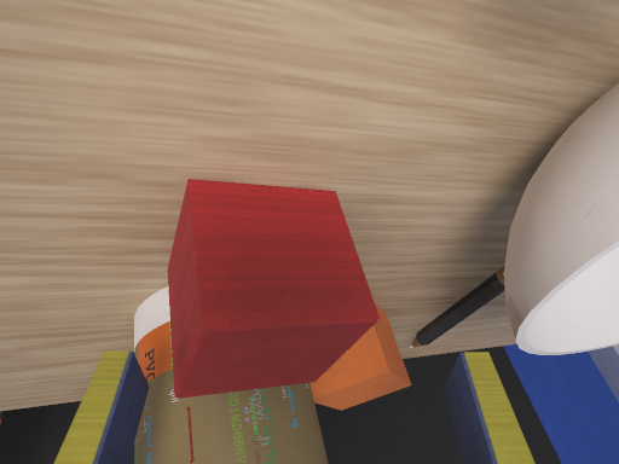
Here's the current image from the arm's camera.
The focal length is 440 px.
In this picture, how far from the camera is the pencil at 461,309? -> The depth is 252 millimeters.
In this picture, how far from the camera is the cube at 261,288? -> The depth is 113 millimeters.
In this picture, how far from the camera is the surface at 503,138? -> The depth is 146 millimeters.
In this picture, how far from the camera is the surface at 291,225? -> The depth is 130 millimeters.
